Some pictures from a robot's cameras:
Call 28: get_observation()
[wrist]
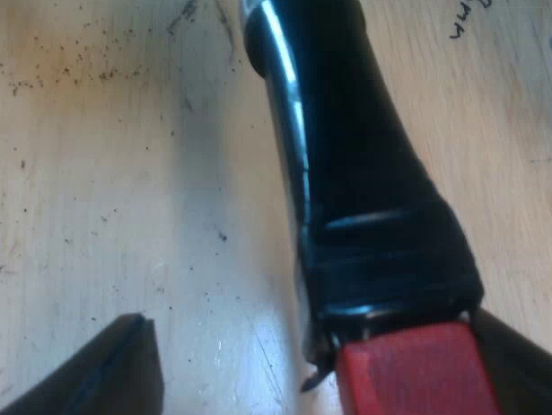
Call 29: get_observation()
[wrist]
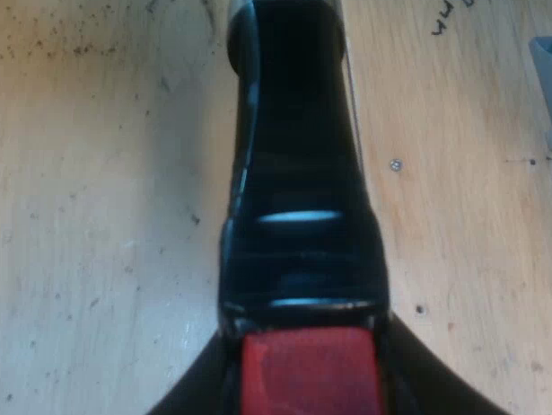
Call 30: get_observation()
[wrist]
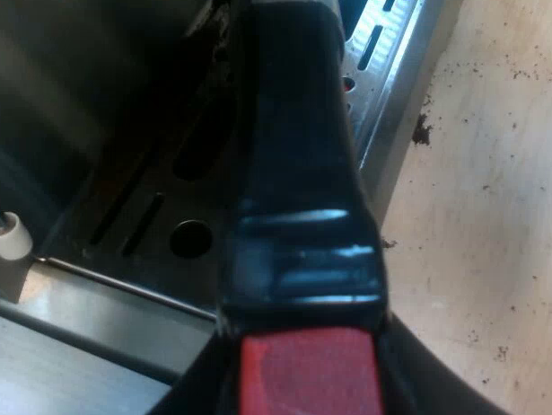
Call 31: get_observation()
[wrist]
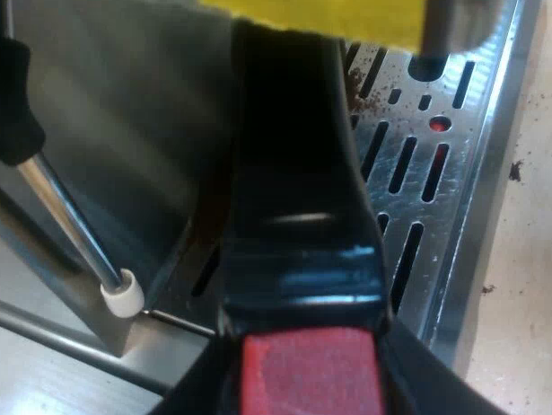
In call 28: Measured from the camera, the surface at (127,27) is 30.3 centimeters away.
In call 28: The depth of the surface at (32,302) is 24.6 centimeters.
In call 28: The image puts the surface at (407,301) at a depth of 8.9 centimeters.
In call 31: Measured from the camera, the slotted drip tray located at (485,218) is 24.5 centimeters away.
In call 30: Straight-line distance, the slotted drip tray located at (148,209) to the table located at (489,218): 18.5 centimeters.
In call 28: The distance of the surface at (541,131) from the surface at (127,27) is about 22.4 centimeters.
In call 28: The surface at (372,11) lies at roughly 30.5 centimeters from the camera.
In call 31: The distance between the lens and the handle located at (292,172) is 9.5 centimeters.
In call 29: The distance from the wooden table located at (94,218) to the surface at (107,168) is 2.6 centimeters.
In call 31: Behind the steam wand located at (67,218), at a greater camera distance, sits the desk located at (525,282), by 12.4 centimeters.
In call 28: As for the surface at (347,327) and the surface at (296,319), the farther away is the surface at (296,319).
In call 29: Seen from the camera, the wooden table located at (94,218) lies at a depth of 25.0 centimeters.
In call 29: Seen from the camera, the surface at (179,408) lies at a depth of 7.8 centimeters.
